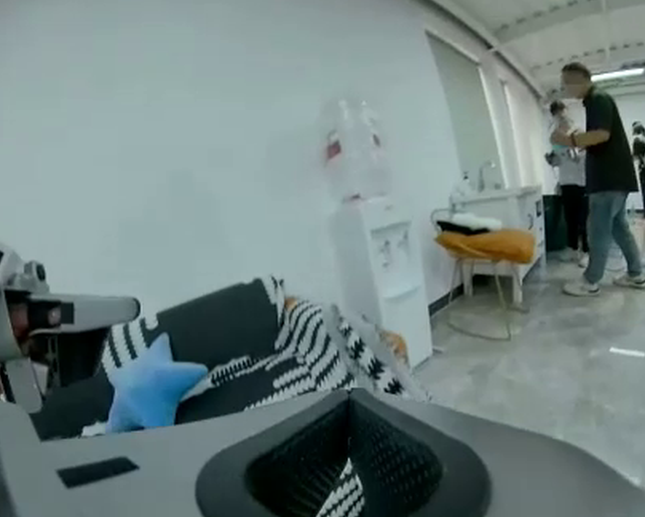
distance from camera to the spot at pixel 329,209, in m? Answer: 1.152 meters
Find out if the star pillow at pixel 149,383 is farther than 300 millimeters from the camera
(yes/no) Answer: yes
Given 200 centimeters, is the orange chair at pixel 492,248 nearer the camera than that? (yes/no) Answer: yes
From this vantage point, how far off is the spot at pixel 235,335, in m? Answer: 0.848 meters
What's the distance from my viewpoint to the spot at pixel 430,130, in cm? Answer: 151.8 centimeters
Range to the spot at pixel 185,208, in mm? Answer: 860 millimeters
